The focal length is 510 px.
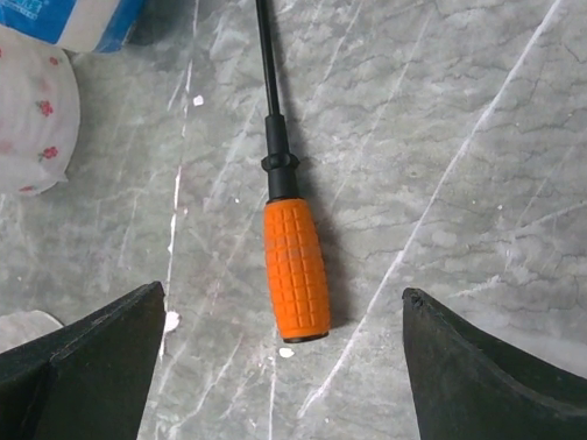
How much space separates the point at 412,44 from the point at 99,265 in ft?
0.763

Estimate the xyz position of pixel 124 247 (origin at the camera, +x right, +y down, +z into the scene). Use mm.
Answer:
(-105, 17, 314)

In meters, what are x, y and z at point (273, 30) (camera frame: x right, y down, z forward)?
(-0.010, -0.094, 0.253)

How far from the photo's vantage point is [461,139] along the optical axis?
207mm

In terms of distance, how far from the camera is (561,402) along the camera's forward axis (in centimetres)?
6.5

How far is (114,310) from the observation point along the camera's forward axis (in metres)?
0.119

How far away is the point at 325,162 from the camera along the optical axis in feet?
0.786

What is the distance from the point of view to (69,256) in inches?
13.50

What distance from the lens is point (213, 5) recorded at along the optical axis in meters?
0.272

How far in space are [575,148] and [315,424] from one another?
16.9 cm

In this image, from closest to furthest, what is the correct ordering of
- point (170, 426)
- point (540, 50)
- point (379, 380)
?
1. point (540, 50)
2. point (379, 380)
3. point (170, 426)

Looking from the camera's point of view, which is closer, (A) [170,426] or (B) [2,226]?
(A) [170,426]

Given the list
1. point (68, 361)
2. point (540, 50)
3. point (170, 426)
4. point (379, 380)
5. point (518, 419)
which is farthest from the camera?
point (170, 426)

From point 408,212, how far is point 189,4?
169 millimetres

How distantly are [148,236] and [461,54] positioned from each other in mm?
199

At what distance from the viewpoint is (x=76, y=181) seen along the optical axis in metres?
0.337

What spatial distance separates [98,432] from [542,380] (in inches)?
3.31

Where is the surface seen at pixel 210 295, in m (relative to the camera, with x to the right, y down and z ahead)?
(-0.046, 0.041, 0.278)

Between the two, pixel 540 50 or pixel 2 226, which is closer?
pixel 540 50

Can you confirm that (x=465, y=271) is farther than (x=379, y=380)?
No

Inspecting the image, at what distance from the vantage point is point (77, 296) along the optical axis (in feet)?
1.113

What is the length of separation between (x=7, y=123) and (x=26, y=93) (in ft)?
0.071

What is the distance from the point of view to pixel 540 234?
19.2 cm
